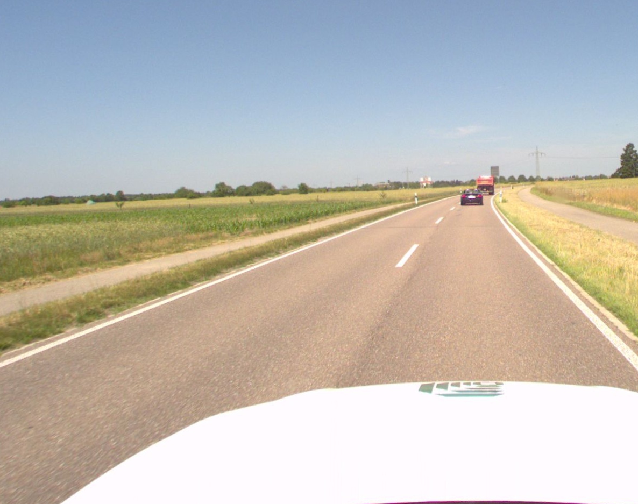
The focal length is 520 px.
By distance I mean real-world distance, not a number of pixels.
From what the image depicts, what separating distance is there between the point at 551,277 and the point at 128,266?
1330 centimetres

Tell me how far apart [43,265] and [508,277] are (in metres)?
13.2

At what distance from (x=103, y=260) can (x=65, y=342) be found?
1338 centimetres

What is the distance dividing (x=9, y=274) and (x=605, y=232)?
671 inches

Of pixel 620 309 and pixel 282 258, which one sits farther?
pixel 282 258

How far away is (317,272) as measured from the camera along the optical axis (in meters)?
9.78

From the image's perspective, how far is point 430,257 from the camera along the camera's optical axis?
11.1m

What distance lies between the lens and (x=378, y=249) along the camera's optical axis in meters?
13.1

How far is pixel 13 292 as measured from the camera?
46.4ft

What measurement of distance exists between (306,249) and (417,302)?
7.06 meters

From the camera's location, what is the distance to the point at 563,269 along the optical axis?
8.92 metres

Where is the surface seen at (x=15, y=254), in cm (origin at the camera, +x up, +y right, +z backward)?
(10, -782, -1683)

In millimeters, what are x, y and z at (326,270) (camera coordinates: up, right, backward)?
(-331, 231, -10142)

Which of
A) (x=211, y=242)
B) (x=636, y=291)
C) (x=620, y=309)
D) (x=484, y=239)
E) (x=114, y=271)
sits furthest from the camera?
(x=211, y=242)

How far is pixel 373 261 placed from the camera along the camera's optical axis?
10919mm

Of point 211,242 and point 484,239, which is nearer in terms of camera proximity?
point 484,239

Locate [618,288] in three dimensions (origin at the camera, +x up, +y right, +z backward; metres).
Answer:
(-0.57, 4.20, -6.71)

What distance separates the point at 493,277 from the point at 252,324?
402cm

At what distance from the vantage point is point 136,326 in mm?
6839

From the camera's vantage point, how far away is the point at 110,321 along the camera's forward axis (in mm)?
7177

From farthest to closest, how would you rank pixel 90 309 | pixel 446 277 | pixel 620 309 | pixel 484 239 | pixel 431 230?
1. pixel 431 230
2. pixel 484 239
3. pixel 446 277
4. pixel 90 309
5. pixel 620 309

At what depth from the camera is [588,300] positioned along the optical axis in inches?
252

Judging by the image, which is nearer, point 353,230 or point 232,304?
point 232,304
